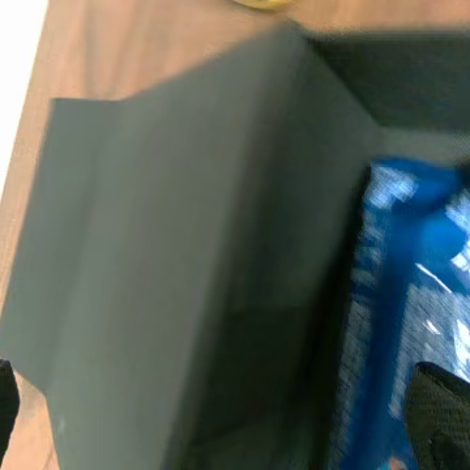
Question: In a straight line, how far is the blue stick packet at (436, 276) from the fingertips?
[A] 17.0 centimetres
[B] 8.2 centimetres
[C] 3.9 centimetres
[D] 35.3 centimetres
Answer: B

